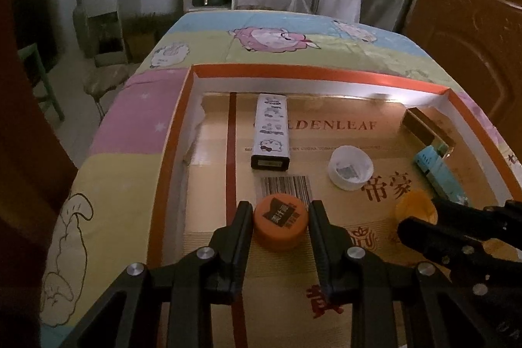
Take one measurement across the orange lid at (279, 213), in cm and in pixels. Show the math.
True size ≈ 3.1 cm
Endpoints: (278, 193), (283, 250)
Size in the image = √((283 - 278)² + (250 - 193)²) = 57 px
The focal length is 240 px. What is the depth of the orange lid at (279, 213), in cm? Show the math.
Distance from the camera = focal length · true size / size in the image = 240 · 3.1 / 57 = 13.1 cm
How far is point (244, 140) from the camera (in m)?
0.176
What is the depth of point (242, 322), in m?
0.095
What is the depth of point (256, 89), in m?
0.217
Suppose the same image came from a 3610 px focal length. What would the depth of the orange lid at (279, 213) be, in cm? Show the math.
Distance from the camera = focal length · true size / size in the image = 3610 · 3.1 / 57 = 196.3 cm
